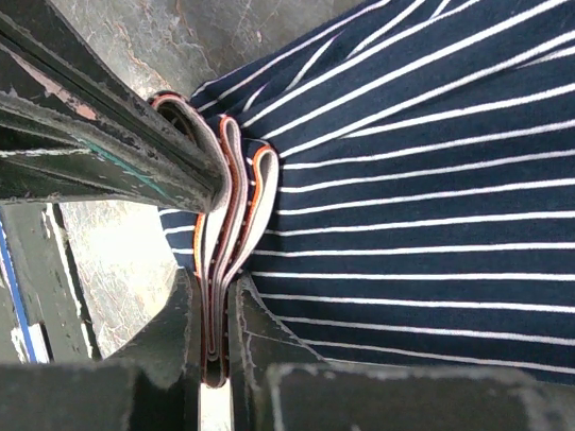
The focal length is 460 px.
A string stretched from point <152, 90> to point <200, 204> would measure 7 cm.
Of point <298, 34> and point <152, 90>, the one sitting further away is point <152, 90>.
Between point <147, 312> and point <467, 47>, the distance is 15 cm.
Point <389, 32> lies at a distance from point <560, 28> of about 3 cm.
The camera sees point <560, 28> at a depth of 10 cm.
Between point <147, 312> and point <389, 32>, the greater distance from the camera belongs to point <147, 312>.
From the lens, point <467, 47> is about 11 cm away.
From where the picture was taken, point <200, 204> is about 13 cm away.
